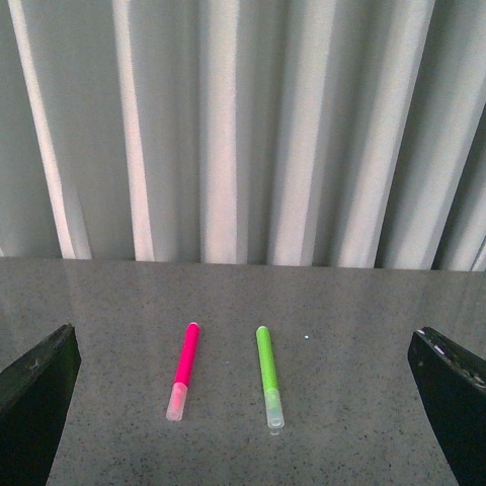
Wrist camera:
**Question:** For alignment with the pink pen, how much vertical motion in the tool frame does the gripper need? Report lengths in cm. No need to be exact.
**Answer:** 26 down

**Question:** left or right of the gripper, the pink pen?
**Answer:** left

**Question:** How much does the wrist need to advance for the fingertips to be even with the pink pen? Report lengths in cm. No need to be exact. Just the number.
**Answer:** 22

